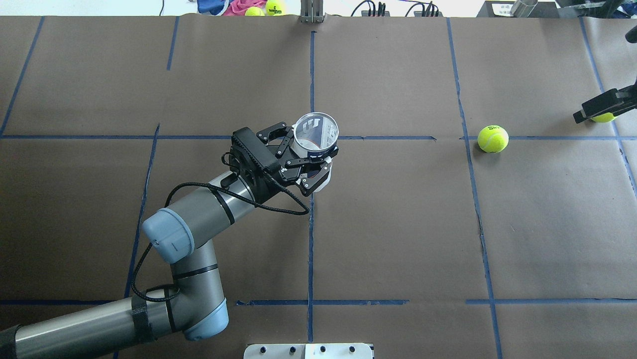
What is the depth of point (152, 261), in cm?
78.0
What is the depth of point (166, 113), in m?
0.922
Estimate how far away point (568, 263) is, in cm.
79.1
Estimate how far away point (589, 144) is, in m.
0.899
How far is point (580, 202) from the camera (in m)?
0.844
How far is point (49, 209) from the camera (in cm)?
82.1
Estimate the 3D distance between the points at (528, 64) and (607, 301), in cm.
63.4
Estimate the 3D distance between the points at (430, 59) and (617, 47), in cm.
55.8
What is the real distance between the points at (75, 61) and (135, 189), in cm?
44.5
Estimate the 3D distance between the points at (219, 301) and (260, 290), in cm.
18.8
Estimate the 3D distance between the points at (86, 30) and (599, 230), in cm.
146.3
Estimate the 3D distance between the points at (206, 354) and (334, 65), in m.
0.778
